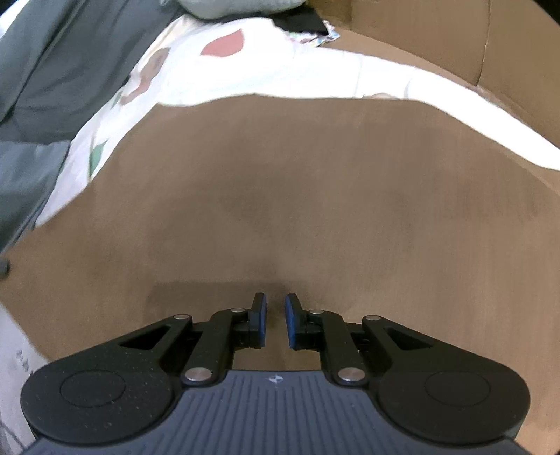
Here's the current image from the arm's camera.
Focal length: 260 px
The actual distance between the surface at (204, 75) and the surface at (308, 249) is close to 12.4 inches.
The surface at (427, 176) and the surface at (133, 132) sit about 14.5 inches from each other.
The surface at (109, 186) lies at a distance from the surface at (317, 159) of about 10.0 inches.
The distance between the lens and the surface at (300, 154) is 8.8 inches.
In camera coordinates, the surface at (317, 159) has a depth of 8.5 inches.
